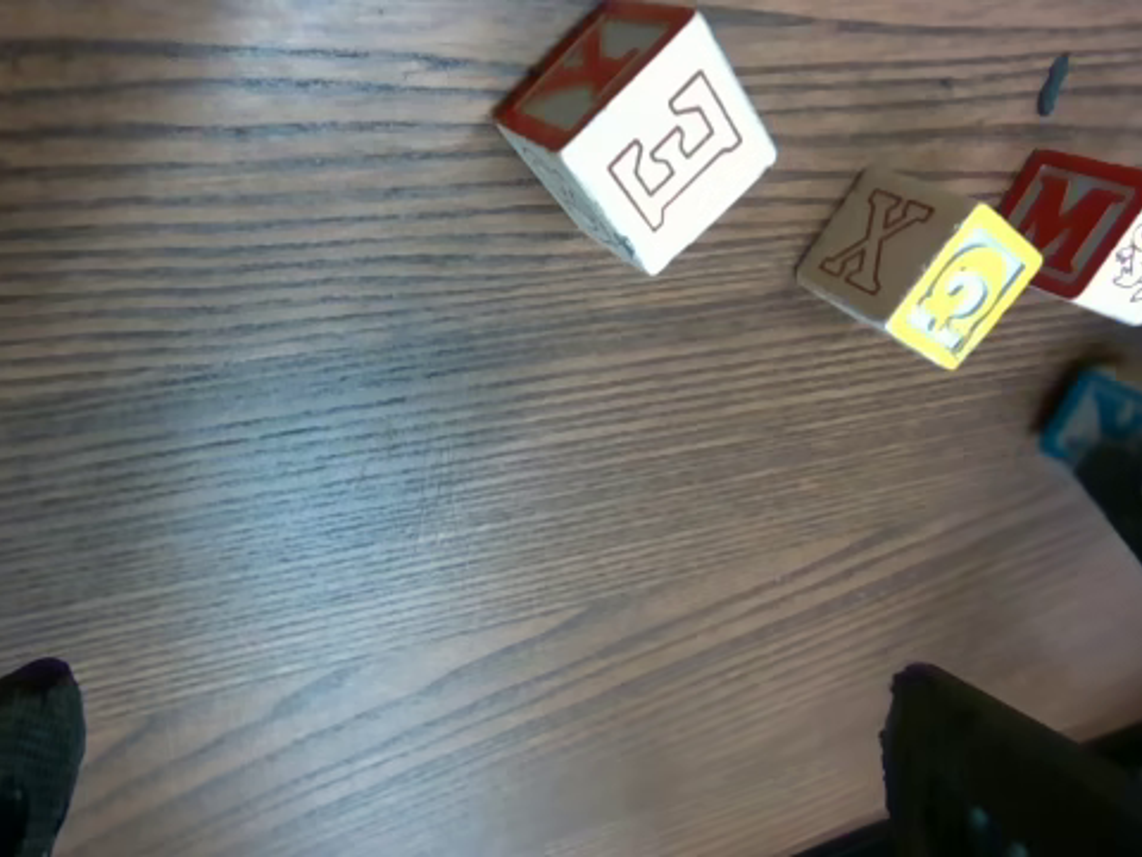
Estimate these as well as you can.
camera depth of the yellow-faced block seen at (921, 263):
0.155 metres.
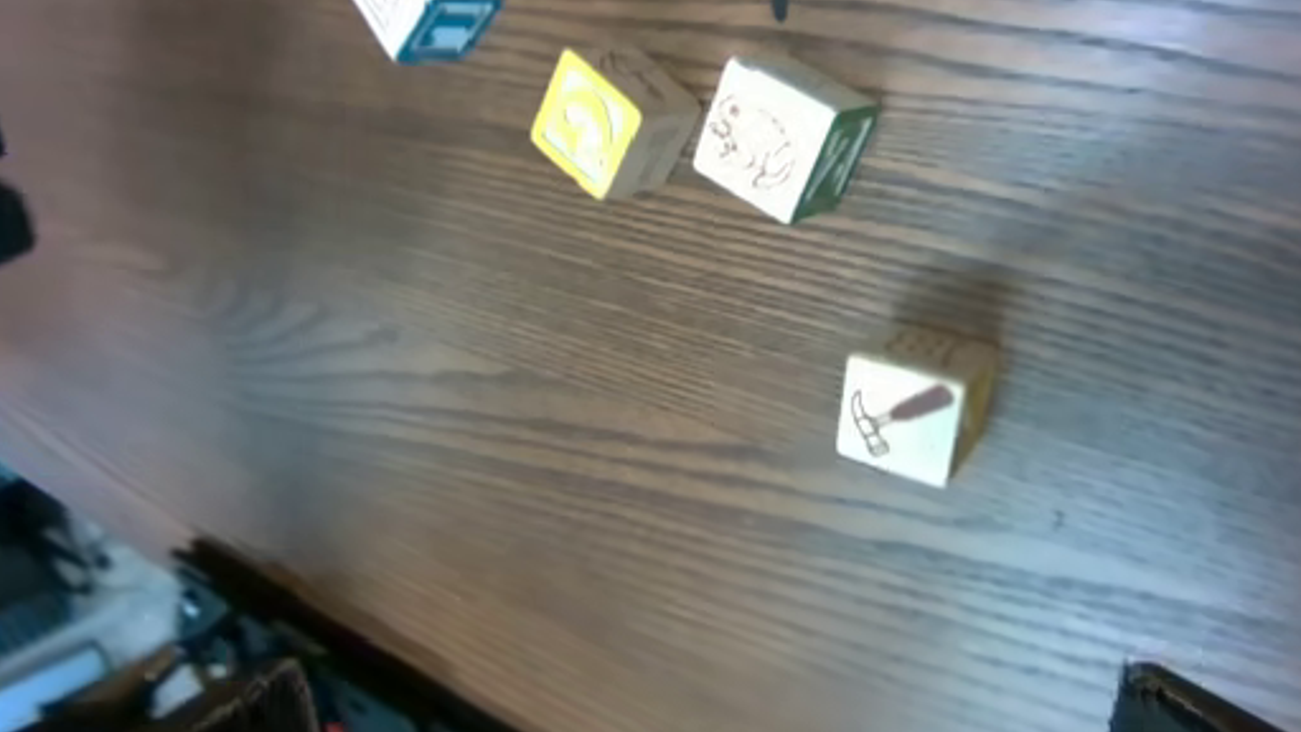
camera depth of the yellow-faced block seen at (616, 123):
0.218 metres.
